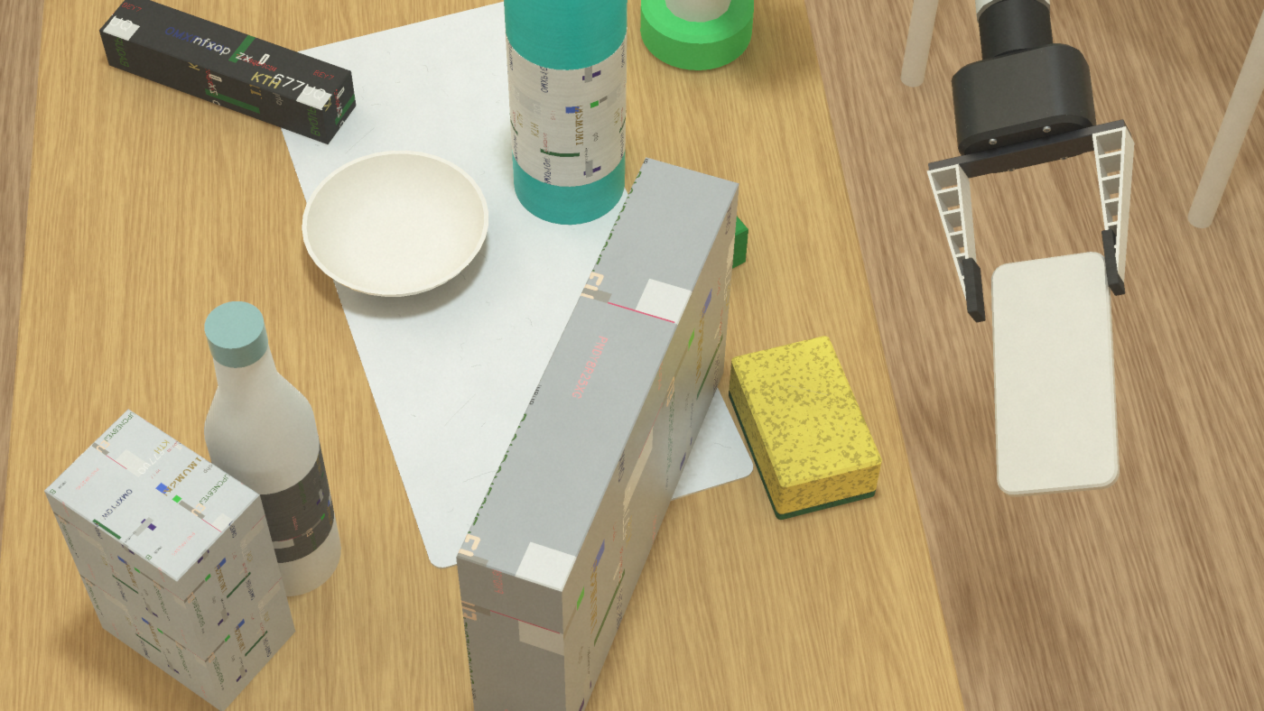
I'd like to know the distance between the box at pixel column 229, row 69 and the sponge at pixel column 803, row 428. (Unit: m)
0.48m.
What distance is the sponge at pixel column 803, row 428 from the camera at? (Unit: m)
1.23m.
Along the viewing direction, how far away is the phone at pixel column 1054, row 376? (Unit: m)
1.21m.
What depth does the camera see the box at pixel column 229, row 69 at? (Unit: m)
1.40m.
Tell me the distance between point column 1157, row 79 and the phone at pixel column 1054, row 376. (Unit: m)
1.35m.
